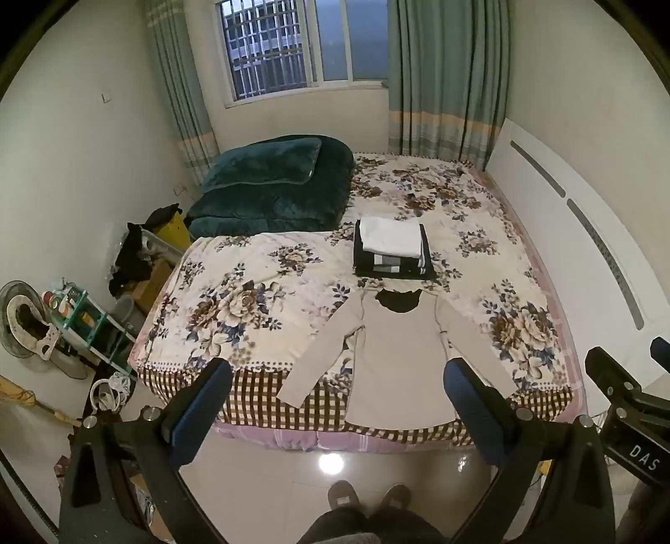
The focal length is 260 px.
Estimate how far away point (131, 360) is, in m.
0.84
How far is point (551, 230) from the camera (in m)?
0.93
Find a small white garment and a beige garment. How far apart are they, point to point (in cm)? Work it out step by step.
Small white garment: at (389, 237), depth ≈ 92.4 cm
Beige garment: at (401, 352), depth ≈ 78.8 cm
Difference across the image ≈ 39.2 cm
Depth difference = 92.4 - 78.8 = 13.6 cm
Total distance = √(difference across the image² + depth difference²) = √(39.2² + 13.6²) = 41.5 cm
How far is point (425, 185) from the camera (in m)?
1.38
